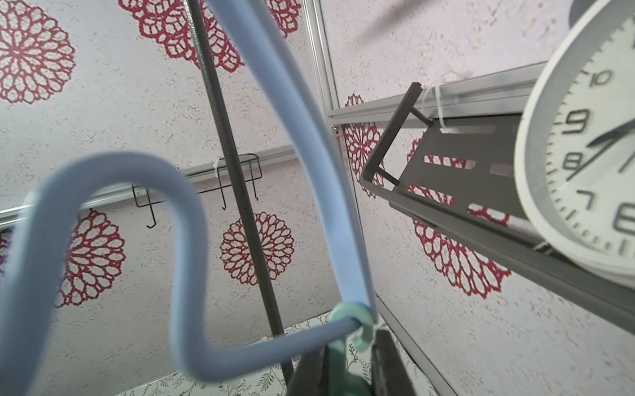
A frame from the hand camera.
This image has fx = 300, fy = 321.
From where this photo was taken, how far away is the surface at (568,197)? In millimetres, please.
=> 105 millimetres
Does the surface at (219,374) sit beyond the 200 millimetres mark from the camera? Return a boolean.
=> false
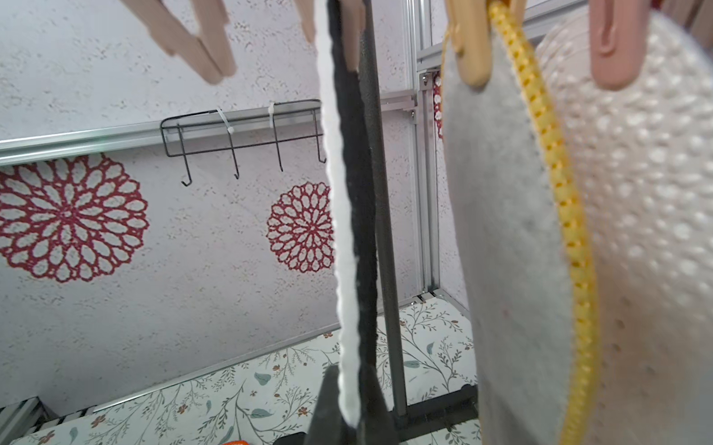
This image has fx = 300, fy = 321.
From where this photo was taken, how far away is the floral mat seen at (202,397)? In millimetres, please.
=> 460 millimetres
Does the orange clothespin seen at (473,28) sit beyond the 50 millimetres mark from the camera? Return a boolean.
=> true
